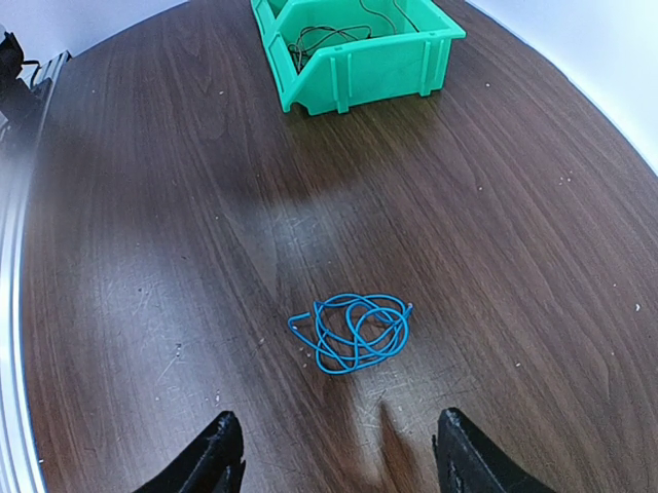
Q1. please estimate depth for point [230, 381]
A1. approximately 0.22 metres

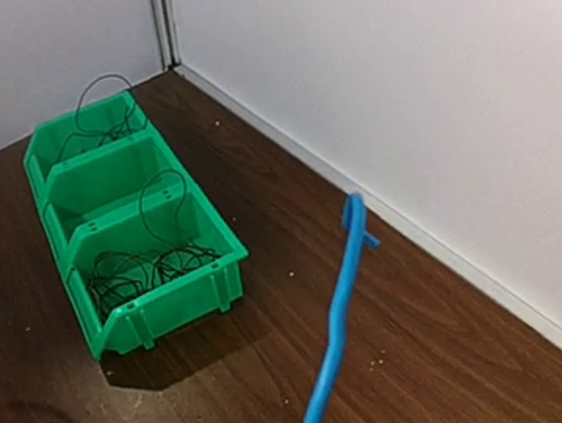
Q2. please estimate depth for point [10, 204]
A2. approximately 0.69 metres

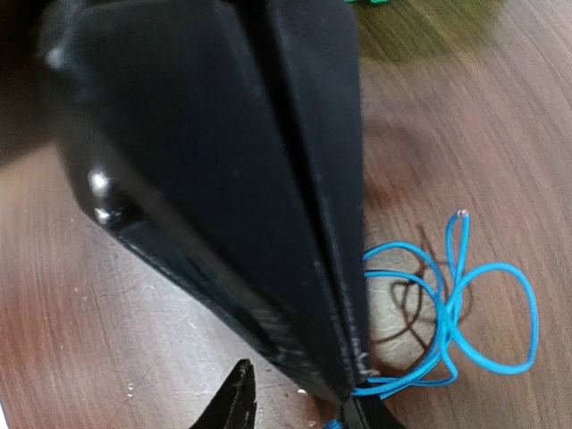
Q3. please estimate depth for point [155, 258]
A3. approximately 0.06 metres

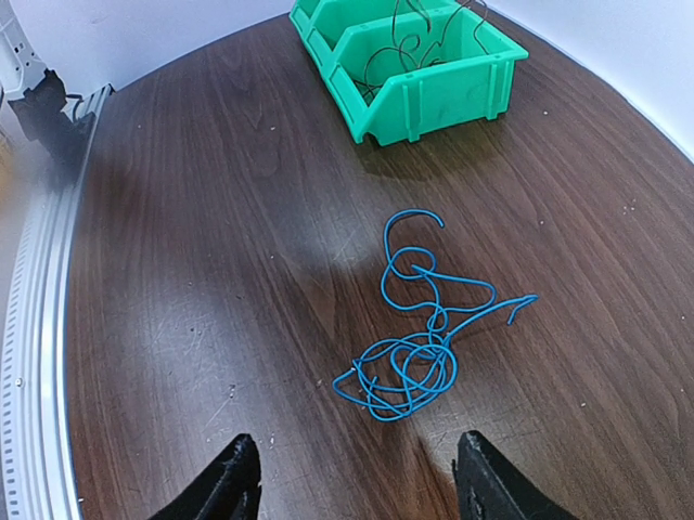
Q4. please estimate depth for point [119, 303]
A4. approximately 0.30 metres

